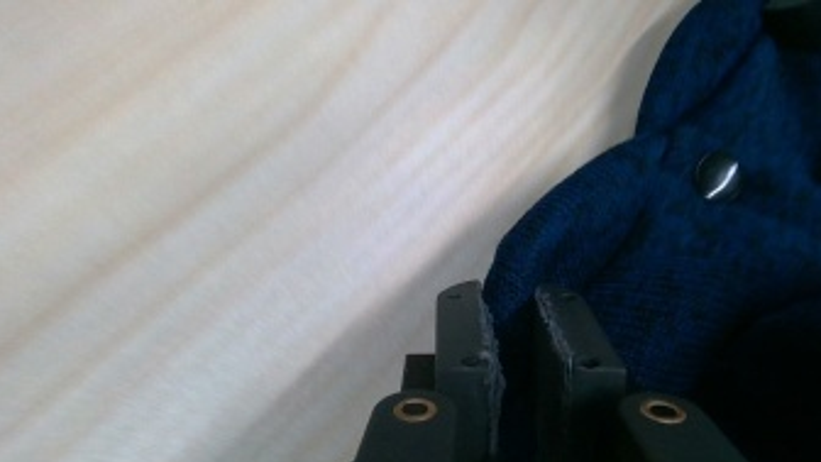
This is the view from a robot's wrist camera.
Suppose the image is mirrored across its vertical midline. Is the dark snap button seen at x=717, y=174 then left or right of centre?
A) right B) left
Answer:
B) left
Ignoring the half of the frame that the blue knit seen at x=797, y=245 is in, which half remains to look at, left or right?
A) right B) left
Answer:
B) left
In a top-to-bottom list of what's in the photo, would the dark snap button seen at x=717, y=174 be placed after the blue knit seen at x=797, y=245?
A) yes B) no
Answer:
B) no
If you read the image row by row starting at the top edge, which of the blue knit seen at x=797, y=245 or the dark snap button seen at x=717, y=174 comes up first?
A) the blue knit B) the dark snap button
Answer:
B) the dark snap button
